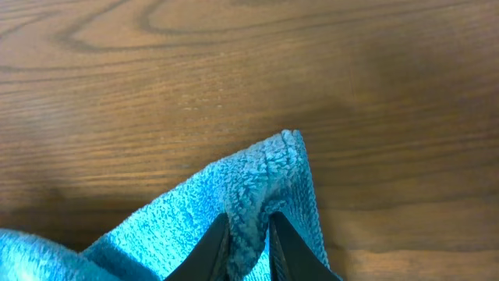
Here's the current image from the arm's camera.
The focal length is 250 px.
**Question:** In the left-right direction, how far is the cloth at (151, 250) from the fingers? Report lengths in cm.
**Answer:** 5.4 cm left or so.

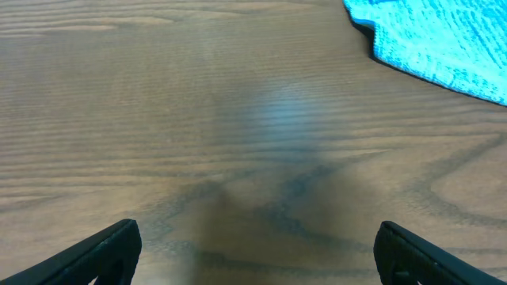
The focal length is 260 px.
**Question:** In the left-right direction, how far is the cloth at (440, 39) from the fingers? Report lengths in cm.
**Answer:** 19.0 cm right or so.

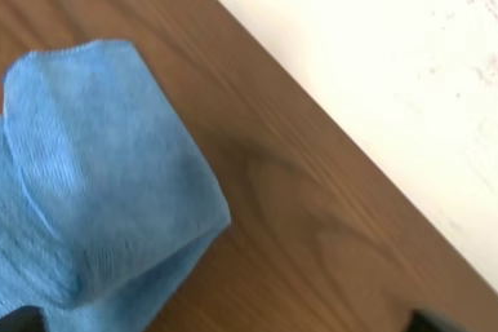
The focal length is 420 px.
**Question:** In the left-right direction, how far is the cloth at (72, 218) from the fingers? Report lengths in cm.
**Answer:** 7.2 cm left or so.

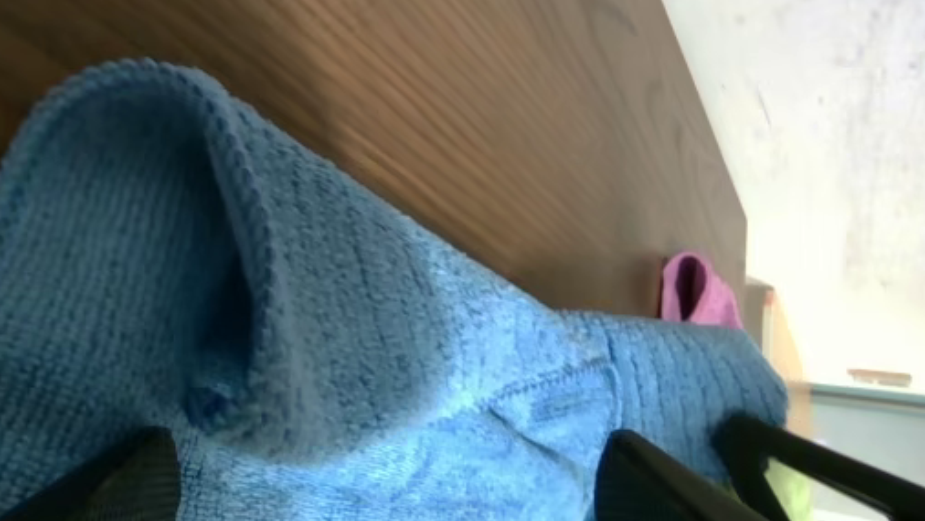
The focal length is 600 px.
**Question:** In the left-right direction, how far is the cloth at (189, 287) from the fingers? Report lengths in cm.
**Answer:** 3.3 cm left or so.

